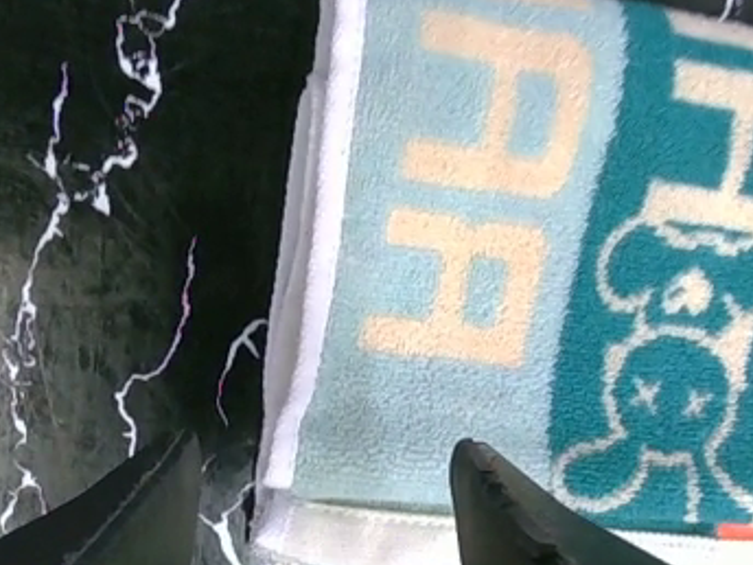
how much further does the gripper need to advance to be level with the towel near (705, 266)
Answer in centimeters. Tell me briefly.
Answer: About 6.9 centimetres along the axis.
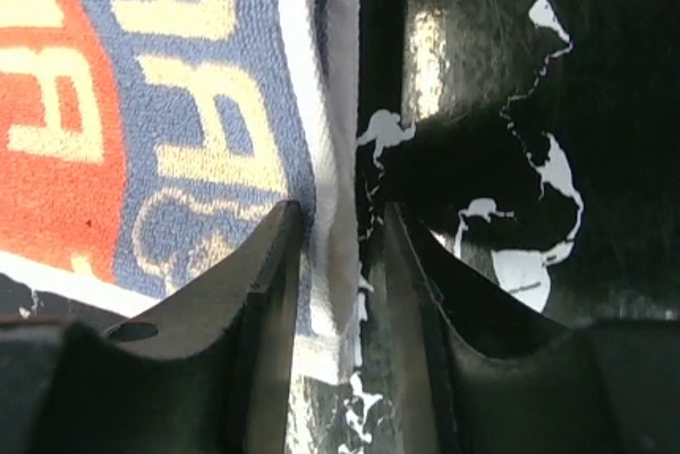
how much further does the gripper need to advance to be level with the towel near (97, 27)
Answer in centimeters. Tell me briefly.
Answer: About 4.0 centimetres along the axis.
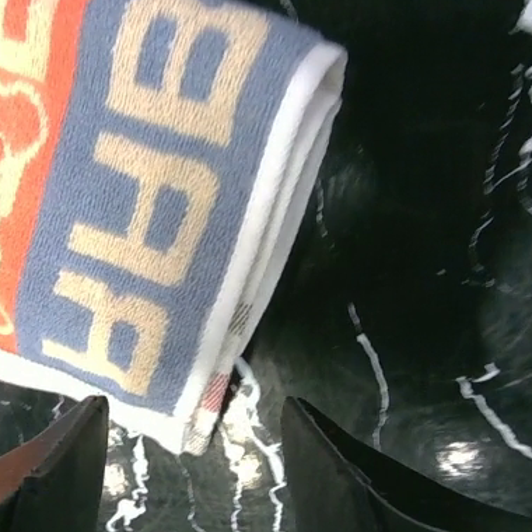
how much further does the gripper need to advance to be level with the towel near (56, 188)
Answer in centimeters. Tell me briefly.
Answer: About 5.9 centimetres along the axis.
